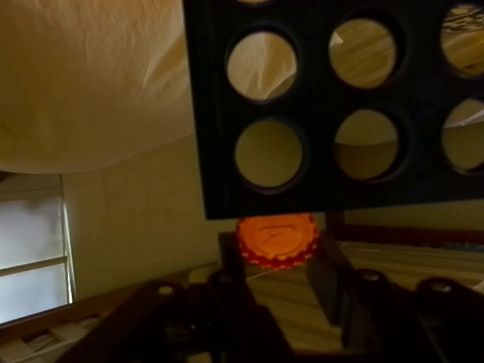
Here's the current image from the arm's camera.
> Depth of the dark blue grid rack at pixel (x=318, y=141) from the viewer?
14.4 centimeters
> How much is the width of the orange-red disc at pixel (x=276, y=241)?
2.0 centimeters
> What's the z-distance of the orange-red disc at pixel (x=276, y=241) from the camera?
15.2 centimeters
> From end to end, how long is the orange-red disc at pixel (x=276, y=241)?
3.1 centimeters
> Give an estimate of the distance between the orange-red disc at pixel (x=276, y=241) and the dark blue grid rack at pixel (x=318, y=141).
3.9 centimeters
